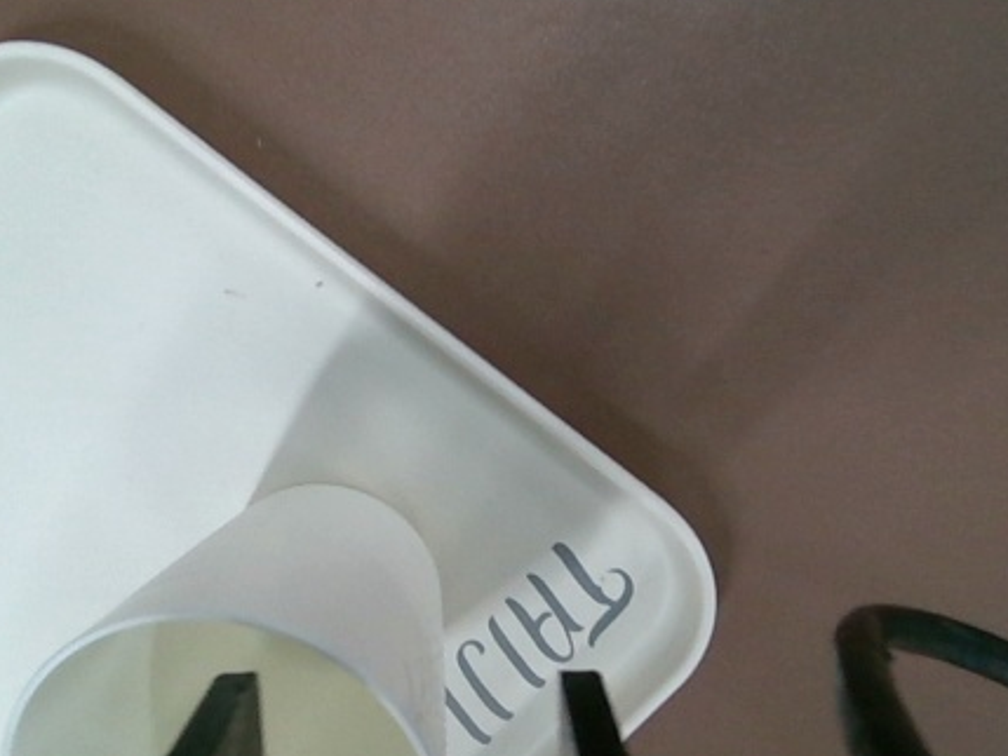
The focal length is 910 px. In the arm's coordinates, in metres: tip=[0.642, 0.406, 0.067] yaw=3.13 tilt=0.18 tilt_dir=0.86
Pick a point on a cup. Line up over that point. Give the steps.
Cup: at (311, 595)
Where the gripper would land: (421, 657)
Gap right in the image ≈ -0.016 m
Gap up in the image ≈ 0.023 m
Image right, in the arm's axes = (cos(yaw), sin(yaw)) = (cos(3.13), sin(3.13)) = (-1.000, 0.012)
Image up, in the arm's axes = (-sin(yaw), cos(yaw)) = (-0.012, -1.000)
Move = gap right × image right + gap up × image up = -0.016 × (-1.000, 0.012) + 0.023 × (-0.012, -1.000) = (0.016, -0.023) m
New position = tip + move = (0.642, 0.406) + (0.016, -0.023) = (0.658, 0.383) m
Length of the move = √(0.016² + (-0.023)²) = 0.028 m
Lined up before moving (within 0.02 m)? 0.028 ≥ 0.02, so no
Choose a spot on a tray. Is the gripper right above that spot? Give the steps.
Tray: at (71, 341)
Where the gripper would land: (421, 657)
Gap right in the image ≈ -0.092 m
Gap up in the image ≈ 0.054 m
Image right, in the arm's axes = (cos(yaw), sin(yaw)) = (cos(3.13), sin(3.13)) = (-1.000, 0.012)
Image up, in the arm's axes = (-sin(yaw), cos(yaw)) = (-0.012, -1.000)
Move = gap right × image right + gap up × image up = -0.092 × (-1.000, 0.012) + 0.054 × (-0.012, -1.000) = (0.091, -0.055) m
New position = tip + move = (0.642, 0.406) + (0.091, -0.055) = (0.733, 0.351) m
Length of the move = √(0.091² + (-0.055)²) = 0.106 m
Lined up (within 0.02 m)? 0.106 ≥ 0.02, so no
